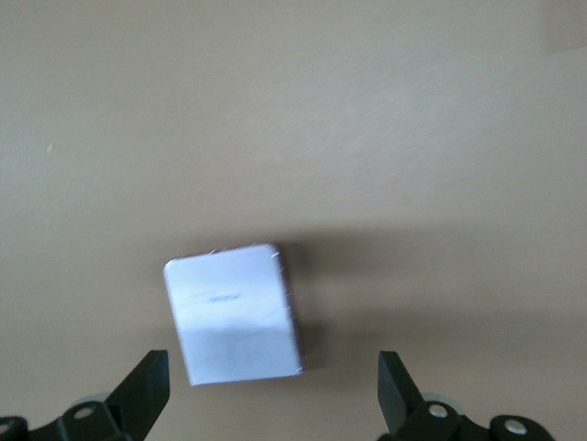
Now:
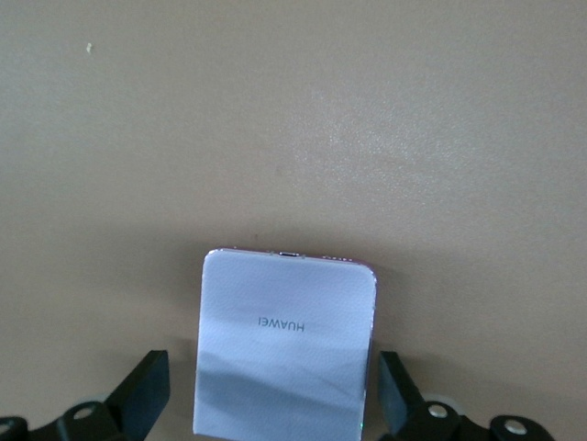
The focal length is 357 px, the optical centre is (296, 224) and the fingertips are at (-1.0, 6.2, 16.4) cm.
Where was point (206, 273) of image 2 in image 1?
[168, 278]
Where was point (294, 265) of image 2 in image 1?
[219, 258]
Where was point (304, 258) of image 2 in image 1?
[226, 251]
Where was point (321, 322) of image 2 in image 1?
[247, 291]
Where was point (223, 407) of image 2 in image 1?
[204, 363]
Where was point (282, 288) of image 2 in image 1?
[217, 275]
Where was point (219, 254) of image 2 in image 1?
[172, 264]
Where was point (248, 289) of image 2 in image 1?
[196, 282]
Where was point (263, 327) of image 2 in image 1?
[213, 303]
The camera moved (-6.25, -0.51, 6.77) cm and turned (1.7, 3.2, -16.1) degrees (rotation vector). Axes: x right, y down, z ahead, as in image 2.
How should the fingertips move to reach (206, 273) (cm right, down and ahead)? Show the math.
In image 1: (168, 278)
Lens distortion: small
With the camera's turn undone = (168, 278) rotated by (-1.7, -3.2, 16.1) degrees = (133, 249)
Disparity in x = 133 - 206 = -73 px
Pixels from centre = 133 - 296 = -163 px
Depth = (focal length · move right - pixels from centre · move ahead) / disparity = (357 · (-6.25) - (-163) · 6.77) / (-73) = (-2231.25 - (-1103.51)) / (-73) = -1127.74 / (-73) = 15.4 cm
Right of the camera = (x - centre x) · depth / focal length = (206 - 296) · 15.4 / 357 = -3.9 cm
Down from the camera = (y - centre y) · depth / focal length = (273 - 224) · 15.4 / 357 = 2.1 cm
From the fingertips = (right, down, depth) - fingertips = (-3.9, 2.1, 15.4) - (-1.0, 6.2, 16.4) = (-2.9, -4.1, -1.0) cm
Would the fingertips close on that exact spot? no
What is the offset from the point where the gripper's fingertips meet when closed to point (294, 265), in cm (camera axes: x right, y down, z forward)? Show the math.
In image 1: (219, 258)
Lens distortion: small
With the camera's turn undone = (219, 258) rotated by (-1.7, -3.2, 16.1) degrees = (190, 243)
Disparity in x = 190 - 294 = -104 px
Pixels from centre = 190 - 296 = -106 px
Depth = (focal length · move right - pixels from centre · move ahead) / disparity = (357 · (-6.25) - (-106) · 6.77) / (-104) = (-2231.25 - (-717.62)) / (-104) = -1513.63 / (-104) = 14.6 cm
Right of the camera = (x - centre x) · depth / focal length = (294 - 296) · 14.6 / 357 = -0.1 cm
Down from the camera = (y - centre y) · depth / focal length = (265 - 224) · 14.6 / 357 = 1.7 cm
From the fingertips = (right, down, depth) - fingertips = (-0.1, 1.7, 14.6) - (-1.0, 6.2, 16.4) = (0.9, -4.5, -1.8) cm
Would the fingertips close on that exact spot? no
